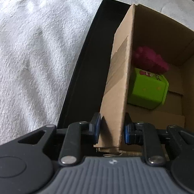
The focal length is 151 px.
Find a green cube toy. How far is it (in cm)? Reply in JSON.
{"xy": [147, 90], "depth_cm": 18.9}
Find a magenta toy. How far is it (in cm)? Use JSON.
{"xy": [149, 58], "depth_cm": 22.6}
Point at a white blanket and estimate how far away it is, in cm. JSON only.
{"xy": [14, 47], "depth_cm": 21.8}
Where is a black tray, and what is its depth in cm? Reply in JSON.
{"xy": [82, 71], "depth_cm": 22.6}
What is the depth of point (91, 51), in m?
0.248
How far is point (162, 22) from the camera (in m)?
0.206
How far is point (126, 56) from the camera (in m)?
0.151
